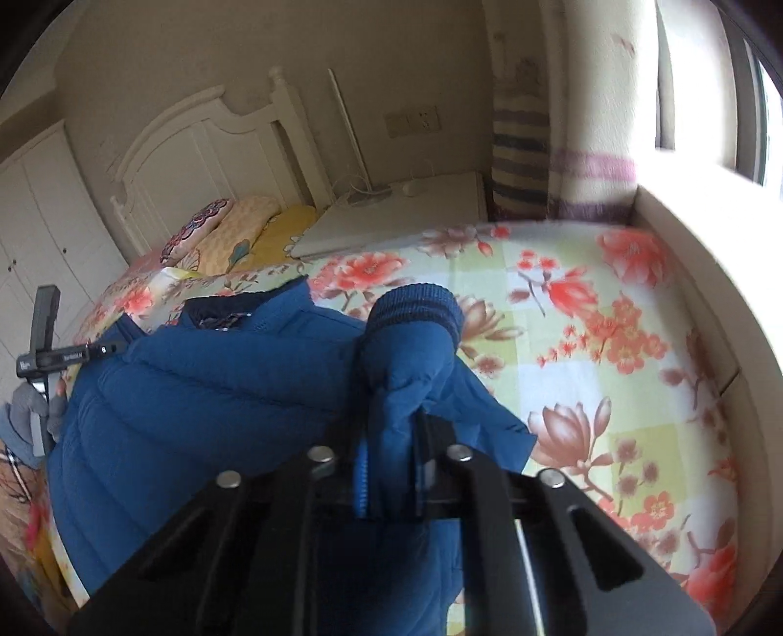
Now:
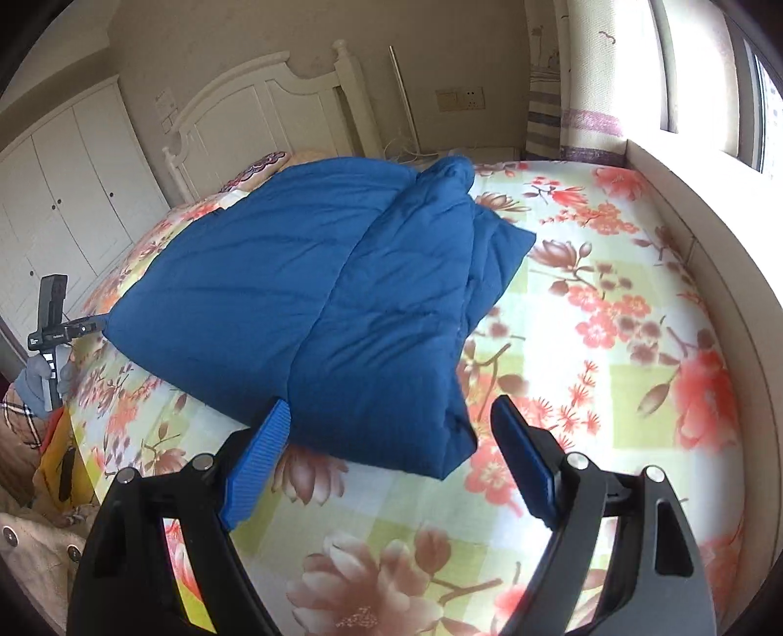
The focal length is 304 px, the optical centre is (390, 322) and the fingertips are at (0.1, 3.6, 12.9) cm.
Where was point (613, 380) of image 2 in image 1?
out of view
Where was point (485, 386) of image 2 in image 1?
out of view
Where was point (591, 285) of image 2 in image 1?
[606, 493]
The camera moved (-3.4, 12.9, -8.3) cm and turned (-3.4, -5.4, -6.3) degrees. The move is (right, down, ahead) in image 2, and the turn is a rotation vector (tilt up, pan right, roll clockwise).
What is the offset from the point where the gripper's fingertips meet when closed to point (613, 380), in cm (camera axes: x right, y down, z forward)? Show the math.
In image 1: out of view, so can't triangulate
Depth by eye ≈ 13.8 cm
Right of the camera ≈ 12.9 cm
Down from the camera ≈ 3.3 cm
Offset = (right, down, depth) - fingertips = (12.9, 3.3, 13.8) - (0.1, 3.6, 12.9) = (12.8, -0.3, 0.9) cm
If I closed now, would that point be between the fingertips? no
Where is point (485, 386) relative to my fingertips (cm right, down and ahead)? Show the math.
In image 1: out of view, so can't triangulate
Depth by eye ≈ 16.3 cm
Right of the camera ≈ 5.4 cm
Down from the camera ≈ 3.6 cm
Offset = (right, down, depth) - fingertips = (5.4, 3.6, 16.3) - (0.1, 3.6, 12.9) = (5.3, 0.0, 3.4) cm
If I closed now, would that point be between the fingertips? no
